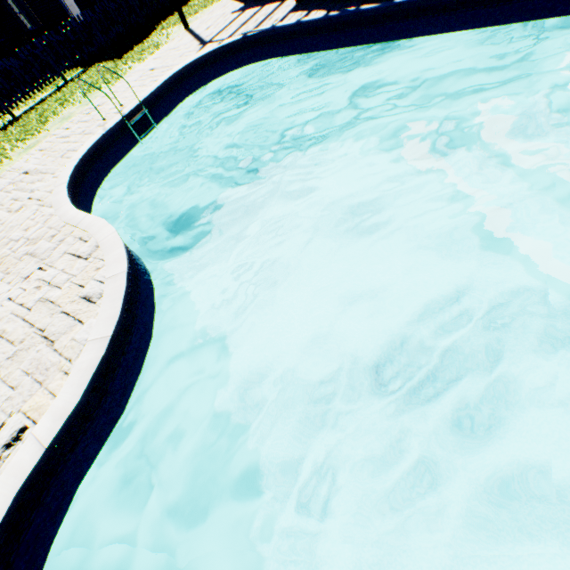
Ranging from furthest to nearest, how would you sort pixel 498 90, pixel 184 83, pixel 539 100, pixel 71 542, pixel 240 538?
pixel 184 83, pixel 498 90, pixel 539 100, pixel 240 538, pixel 71 542

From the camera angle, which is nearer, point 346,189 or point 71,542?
point 71,542

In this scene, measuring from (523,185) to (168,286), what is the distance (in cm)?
715

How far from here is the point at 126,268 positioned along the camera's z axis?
383cm

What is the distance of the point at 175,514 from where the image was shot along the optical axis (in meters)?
4.35

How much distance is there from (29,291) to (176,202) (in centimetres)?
560

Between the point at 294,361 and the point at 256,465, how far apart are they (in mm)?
1711

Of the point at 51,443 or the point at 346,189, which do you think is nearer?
the point at 51,443

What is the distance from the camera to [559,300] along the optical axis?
4523 millimetres

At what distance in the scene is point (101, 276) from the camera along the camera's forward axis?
3.95m

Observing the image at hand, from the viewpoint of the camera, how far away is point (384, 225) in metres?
6.30

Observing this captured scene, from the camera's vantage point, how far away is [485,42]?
249 inches

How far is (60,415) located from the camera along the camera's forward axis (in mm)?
2836

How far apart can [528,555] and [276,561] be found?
2954mm

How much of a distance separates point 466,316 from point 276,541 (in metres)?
4.41

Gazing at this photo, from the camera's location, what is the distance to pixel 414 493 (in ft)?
12.3

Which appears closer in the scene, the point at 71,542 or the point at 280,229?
the point at 71,542

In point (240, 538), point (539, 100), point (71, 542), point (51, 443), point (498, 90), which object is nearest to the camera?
point (51, 443)

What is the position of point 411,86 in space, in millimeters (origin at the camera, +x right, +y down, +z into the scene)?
(3366, -5294, 7613)

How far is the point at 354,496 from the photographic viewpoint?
12.8 ft

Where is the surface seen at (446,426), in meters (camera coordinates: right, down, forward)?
(2.29, 2.00, 4.04)

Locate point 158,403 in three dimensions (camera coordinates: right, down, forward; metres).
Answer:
(-1.77, 1.65, 3.98)

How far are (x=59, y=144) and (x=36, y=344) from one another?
6592 millimetres
